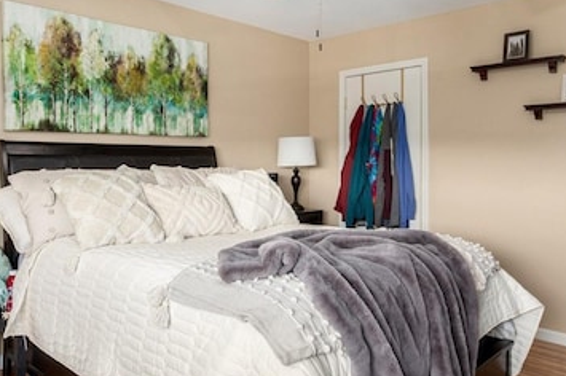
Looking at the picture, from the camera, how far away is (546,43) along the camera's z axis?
352cm

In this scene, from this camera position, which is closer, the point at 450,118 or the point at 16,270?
the point at 16,270

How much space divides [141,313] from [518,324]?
1.75 metres

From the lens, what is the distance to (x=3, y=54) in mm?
2783

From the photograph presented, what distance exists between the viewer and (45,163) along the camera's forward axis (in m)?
2.90

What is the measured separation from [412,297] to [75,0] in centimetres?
278

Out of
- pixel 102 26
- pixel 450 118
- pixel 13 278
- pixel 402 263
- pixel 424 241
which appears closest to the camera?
pixel 402 263

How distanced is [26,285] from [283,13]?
9.16 ft

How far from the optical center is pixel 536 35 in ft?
11.7

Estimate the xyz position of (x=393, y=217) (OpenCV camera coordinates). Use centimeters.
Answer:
(93, 24, 427)

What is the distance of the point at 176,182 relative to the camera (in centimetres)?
303

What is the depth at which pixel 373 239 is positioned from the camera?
6.88 feet

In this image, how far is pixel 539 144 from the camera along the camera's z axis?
3602mm

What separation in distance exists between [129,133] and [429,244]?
2229 millimetres

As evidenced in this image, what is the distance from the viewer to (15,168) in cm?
279

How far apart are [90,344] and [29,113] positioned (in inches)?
62.2

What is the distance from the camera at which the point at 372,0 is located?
3657 mm

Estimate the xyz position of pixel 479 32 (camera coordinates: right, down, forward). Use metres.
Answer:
(1.53, -1.22, 3.82)

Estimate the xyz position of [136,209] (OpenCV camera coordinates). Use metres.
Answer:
(-0.77, 0.11, 2.55)

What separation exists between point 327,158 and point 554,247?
206 cm

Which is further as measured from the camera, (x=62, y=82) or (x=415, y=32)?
(x=415, y=32)

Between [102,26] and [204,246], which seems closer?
[204,246]

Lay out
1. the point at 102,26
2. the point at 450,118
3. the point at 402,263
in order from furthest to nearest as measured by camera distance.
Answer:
the point at 450,118 > the point at 102,26 > the point at 402,263
